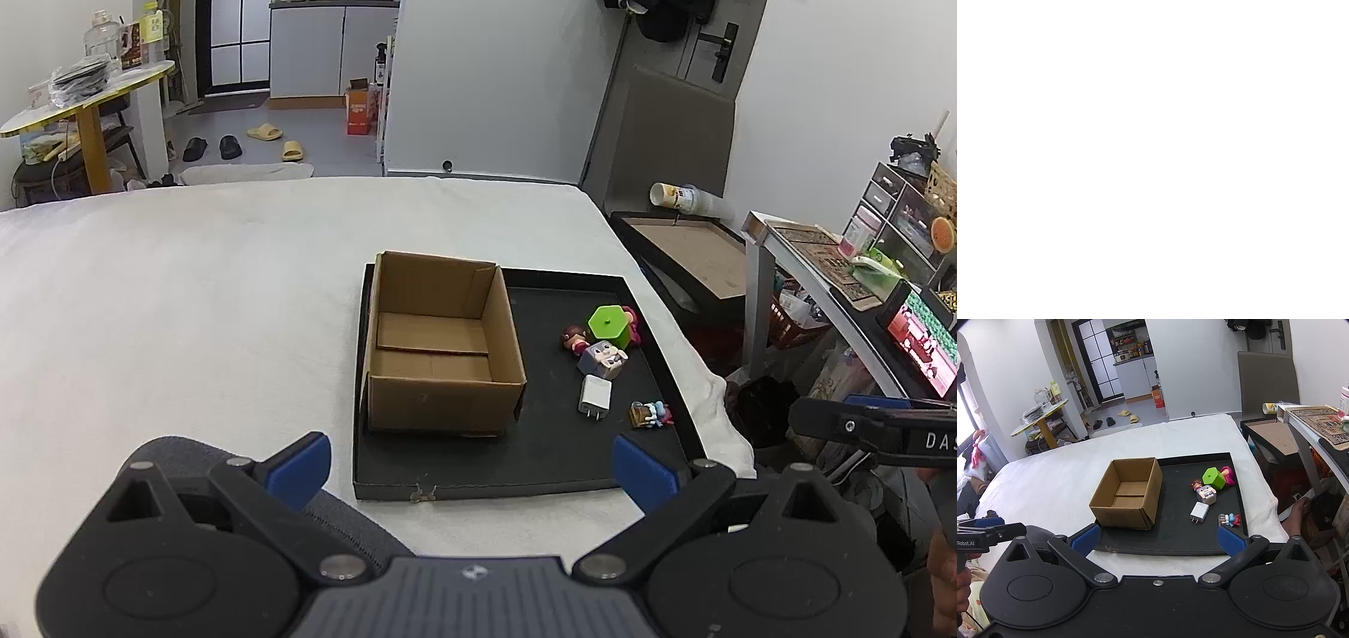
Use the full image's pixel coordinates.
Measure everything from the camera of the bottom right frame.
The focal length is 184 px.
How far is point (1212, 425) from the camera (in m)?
0.822
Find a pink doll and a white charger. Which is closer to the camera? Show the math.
Pink doll: at (1228, 473), depth ~ 52.7 cm
White charger: at (1199, 512), depth ~ 46.8 cm
Depths: 46.8 < 52.7
Answer: white charger
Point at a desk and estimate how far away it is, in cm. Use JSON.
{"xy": [1302, 428], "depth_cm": 30.9}
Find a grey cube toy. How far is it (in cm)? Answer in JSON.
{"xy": [1206, 495], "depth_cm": 47.6}
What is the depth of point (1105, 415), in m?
2.671
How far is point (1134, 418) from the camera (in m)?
2.181
